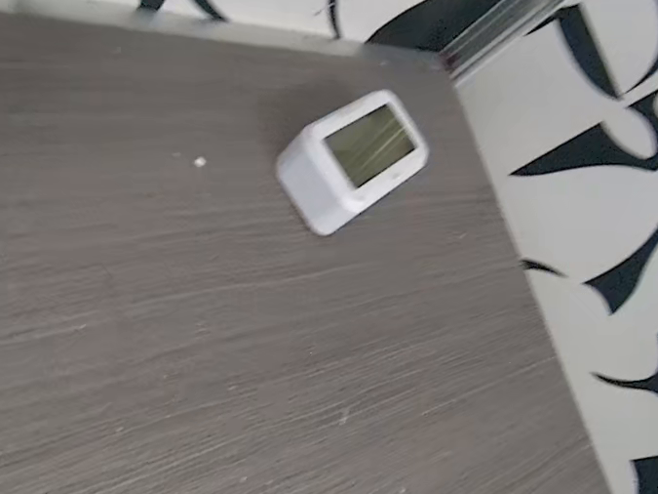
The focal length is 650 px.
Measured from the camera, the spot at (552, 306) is 32.1 in away.
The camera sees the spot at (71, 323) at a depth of 14.8 in.
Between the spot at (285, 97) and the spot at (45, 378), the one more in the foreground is the spot at (45, 378).
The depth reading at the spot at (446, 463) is 21.9 in.
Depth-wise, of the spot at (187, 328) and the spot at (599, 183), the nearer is the spot at (187, 328).
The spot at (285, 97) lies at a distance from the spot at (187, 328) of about 9.7 in.
